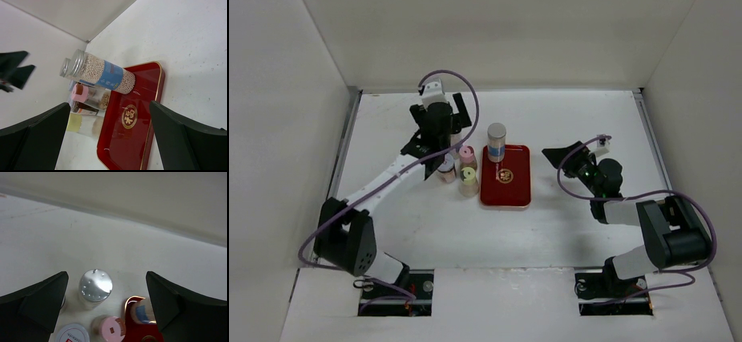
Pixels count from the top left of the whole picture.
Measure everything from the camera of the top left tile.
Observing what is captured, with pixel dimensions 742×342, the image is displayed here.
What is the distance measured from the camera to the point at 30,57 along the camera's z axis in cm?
76.3

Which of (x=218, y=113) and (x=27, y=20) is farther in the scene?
(x=27, y=20)

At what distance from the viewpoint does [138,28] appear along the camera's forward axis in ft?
1.339

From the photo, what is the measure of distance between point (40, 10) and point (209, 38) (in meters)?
0.786

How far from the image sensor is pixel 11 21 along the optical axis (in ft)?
2.379

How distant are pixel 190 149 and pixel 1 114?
34.09 inches

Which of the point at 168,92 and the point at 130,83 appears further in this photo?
the point at 130,83

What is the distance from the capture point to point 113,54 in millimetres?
491

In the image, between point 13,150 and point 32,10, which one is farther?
point 32,10

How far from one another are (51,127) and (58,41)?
85.3 cm

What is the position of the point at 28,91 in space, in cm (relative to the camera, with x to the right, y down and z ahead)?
(-46.7, 3.1, 75.1)

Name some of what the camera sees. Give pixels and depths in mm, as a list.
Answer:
- yellow-lidded jar [75, 122]: 350 mm

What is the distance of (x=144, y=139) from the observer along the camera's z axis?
0.259 m

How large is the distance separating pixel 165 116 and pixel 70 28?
85.2cm

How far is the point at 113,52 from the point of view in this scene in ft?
1.633

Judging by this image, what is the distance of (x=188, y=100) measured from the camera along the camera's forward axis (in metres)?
0.214

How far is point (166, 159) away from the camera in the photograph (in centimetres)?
10.1

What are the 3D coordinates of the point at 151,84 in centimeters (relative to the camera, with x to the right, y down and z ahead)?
(7.6, -0.3, 28.7)
